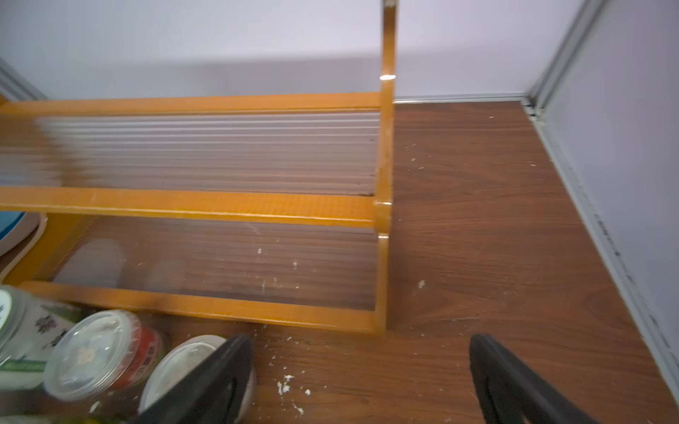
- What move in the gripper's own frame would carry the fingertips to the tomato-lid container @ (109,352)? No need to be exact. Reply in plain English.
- To touch the tomato-lid container @ (109,352), the robot must shift its gripper 22 cm to the left, 12 cm down and 8 cm forward.
